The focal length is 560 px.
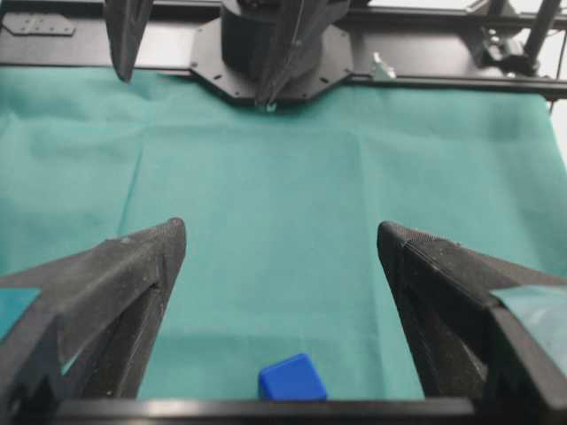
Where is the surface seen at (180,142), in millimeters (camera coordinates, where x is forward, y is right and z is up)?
(612, -101, 72)

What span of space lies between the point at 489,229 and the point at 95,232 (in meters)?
0.38

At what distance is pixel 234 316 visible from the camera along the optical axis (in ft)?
1.56

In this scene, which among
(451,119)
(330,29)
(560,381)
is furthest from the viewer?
(330,29)

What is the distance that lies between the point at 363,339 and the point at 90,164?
330mm

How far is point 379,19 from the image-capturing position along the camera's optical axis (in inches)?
31.19

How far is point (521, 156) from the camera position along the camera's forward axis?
62.1 cm

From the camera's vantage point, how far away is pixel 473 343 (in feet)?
0.35

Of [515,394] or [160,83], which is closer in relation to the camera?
[515,394]

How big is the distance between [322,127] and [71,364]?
22.19 inches

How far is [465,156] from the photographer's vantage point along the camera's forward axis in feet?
2.02

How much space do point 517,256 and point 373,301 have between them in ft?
0.50

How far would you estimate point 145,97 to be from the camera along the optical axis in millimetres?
659

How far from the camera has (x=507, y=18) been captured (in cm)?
78.7

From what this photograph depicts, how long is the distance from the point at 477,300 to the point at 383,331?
38.3cm

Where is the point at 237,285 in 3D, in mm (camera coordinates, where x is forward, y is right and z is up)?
(497, -31, -67)

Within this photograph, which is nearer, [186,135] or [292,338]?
[292,338]

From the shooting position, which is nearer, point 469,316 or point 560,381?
point 560,381

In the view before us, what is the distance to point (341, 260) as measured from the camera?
1.699 feet

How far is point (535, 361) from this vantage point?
0.09 m

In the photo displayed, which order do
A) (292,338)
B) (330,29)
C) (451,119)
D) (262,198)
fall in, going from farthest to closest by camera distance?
(330,29)
(451,119)
(262,198)
(292,338)

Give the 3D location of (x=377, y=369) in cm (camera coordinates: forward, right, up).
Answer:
(44.8, 8.3, -12.8)

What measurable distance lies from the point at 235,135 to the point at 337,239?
0.572ft
